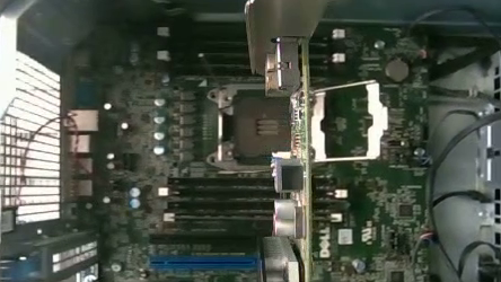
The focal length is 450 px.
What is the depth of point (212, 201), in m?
0.382
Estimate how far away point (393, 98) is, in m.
0.391
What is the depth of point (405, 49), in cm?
39.2
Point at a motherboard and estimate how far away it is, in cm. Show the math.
Position in the image: (179, 208)
Edges: (93, 191), (424, 180)
Apparent span = sqrt((424 - 93)**2 + (191 - 180)**2) = 331 px
Actual span ~ 28.7 cm
Distance = focal length * actual span / apparent span = 450 * 28.7 / 331 = 39.0 cm
